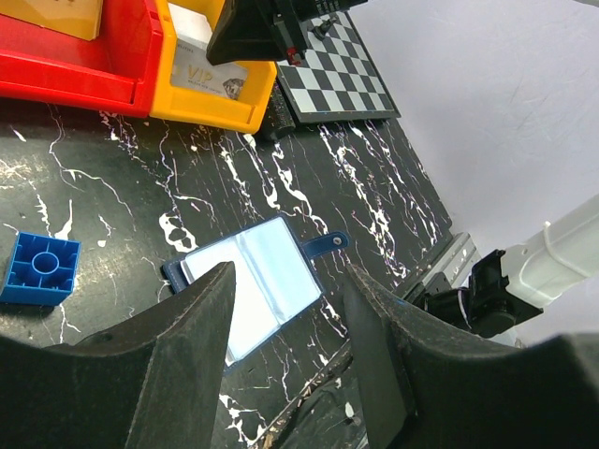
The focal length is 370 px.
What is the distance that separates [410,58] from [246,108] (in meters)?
0.482

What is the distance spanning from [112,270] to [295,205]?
22.2 centimetres

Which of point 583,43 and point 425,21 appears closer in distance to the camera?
point 583,43

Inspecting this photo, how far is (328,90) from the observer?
0.547m

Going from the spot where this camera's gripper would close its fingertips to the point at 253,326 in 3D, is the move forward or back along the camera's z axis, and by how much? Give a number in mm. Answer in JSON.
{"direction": "forward", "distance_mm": 173}

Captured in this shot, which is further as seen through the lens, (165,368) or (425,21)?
(425,21)

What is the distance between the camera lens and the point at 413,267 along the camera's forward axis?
0.570 m

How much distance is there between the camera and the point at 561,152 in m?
0.610

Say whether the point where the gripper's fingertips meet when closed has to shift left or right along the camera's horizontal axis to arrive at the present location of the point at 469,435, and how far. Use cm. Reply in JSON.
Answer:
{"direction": "right", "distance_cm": 2.7}

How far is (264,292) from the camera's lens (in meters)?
0.346

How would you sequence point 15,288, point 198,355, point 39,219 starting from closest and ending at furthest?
point 198,355
point 15,288
point 39,219

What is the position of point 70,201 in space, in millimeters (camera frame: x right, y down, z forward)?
(-164, -19, 268)

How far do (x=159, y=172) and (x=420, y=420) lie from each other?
0.310 m

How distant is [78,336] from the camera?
24.1 cm

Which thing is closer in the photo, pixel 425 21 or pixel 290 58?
pixel 290 58

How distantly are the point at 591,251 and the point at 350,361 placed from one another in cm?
27.1

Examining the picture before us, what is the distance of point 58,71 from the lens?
0.251 metres

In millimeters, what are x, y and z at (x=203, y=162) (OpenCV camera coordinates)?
(-89, -65, 366)

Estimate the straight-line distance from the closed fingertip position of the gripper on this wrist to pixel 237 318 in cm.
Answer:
18.2

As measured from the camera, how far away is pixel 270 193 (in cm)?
41.5

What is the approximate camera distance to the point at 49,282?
0.704 ft

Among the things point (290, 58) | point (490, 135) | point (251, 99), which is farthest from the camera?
point (490, 135)

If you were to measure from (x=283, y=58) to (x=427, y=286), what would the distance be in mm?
406

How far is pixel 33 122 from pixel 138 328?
0.270m

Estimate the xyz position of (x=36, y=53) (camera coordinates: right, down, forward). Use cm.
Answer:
(-20.4, -13.9, 28.9)

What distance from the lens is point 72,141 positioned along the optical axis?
286mm

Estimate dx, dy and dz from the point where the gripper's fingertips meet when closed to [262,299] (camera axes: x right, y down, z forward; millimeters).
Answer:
(-26, 49, 191)
